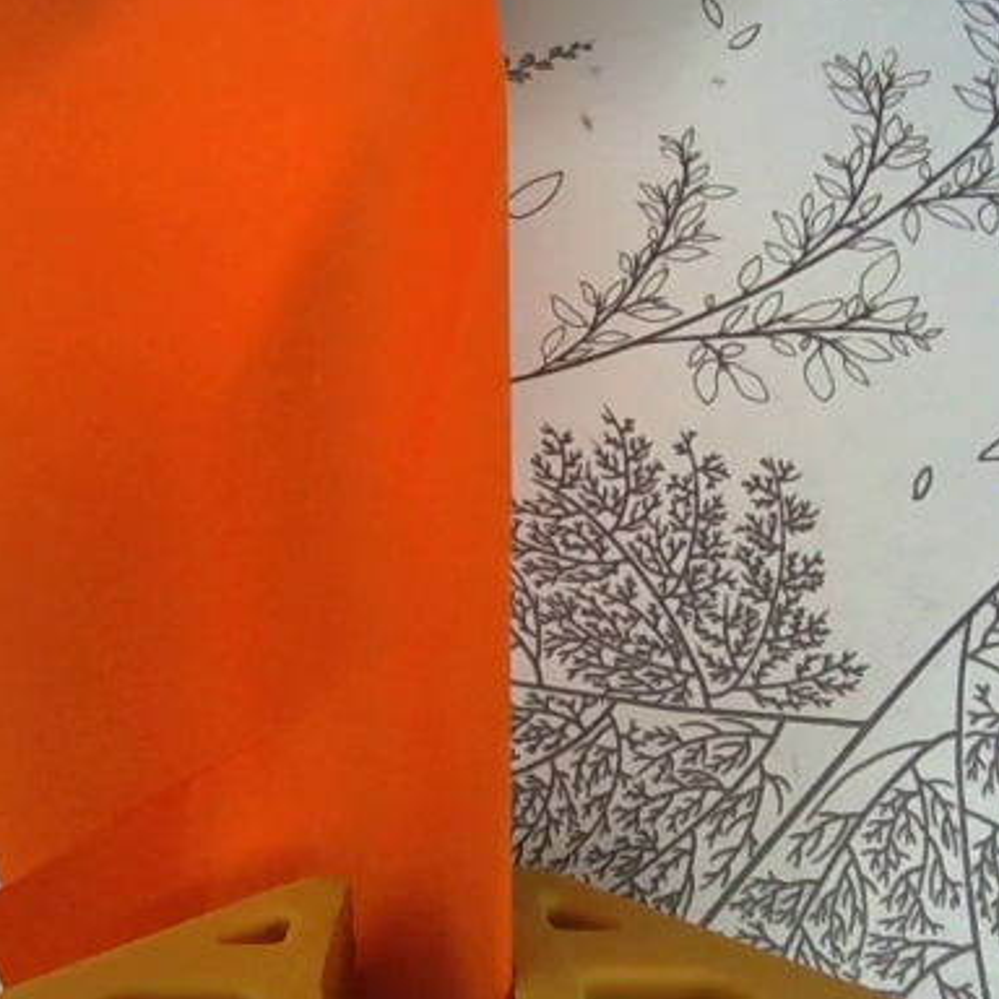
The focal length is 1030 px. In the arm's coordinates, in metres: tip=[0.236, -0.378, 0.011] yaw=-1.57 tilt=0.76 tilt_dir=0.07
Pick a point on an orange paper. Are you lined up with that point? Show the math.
Orange paper: at (128, 235)
Where the gripper would land if lowered vertically: (418, 923)
Offset right in the picture ≈ -0.032 m
Offset up in the picture ≈ 0.074 m
Picture right, in the arm's axes = (cos(yaw), sin(yaw)) = (cos(-1.57), sin(-1.57)) = (0.001, -1.000)
Picture up, in the arm's axes = (-sin(yaw), cos(yaw)) = (1.000, 0.001)
Move = offset right * picture right + offset up * picture up = -0.032 * (0.001, -1.000) + 0.074 * (1.000, 0.001) = (0.074, 0.032) m
New position = tip + move = (0.236, -0.378) + (0.074, 0.032) = (0.310, -0.346) m
Length of the move = sqrt(0.074^2 + 0.032^2) = 0.081 m
Lined up (within 0.02 m)? 0.081 >= 0.02, so no
